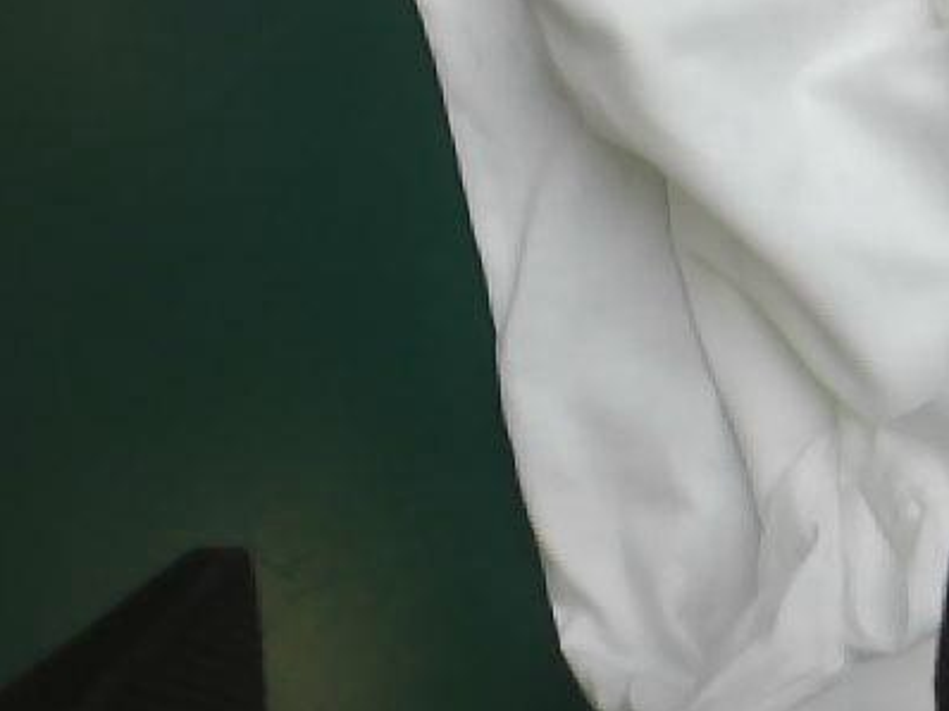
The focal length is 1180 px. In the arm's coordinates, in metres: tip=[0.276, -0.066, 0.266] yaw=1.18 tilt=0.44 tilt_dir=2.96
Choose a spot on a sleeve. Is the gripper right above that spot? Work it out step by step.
Sleeve: at (797, 211)
Where the gripper would land: (676, 483)
Offset right in the picture ≈ 0.031 m
Offset up in the picture ≈ 0.064 m
Picture right, in the arm's axes = (cos(yaw), sin(yaw)) = (cos(1.18), sin(1.18)) = (0.381, 0.925)
Picture up, in the arm's axes = (-sin(yaw), cos(yaw)) = (-0.925, 0.381)
Move = offset right × picture right + offset up × picture up = 0.031 × (0.381, 0.925) + 0.064 × (-0.925, 0.381) = (-0.047, 0.053) m
New position = tip + move = (0.276, -0.066) + (-0.047, 0.053) = (0.229, -0.013) m
Distance to move = √((-0.047)² + 0.053²) = 0.071 m
Lined up (within 0.02 m)? 0.071 ≥ 0.02, so no
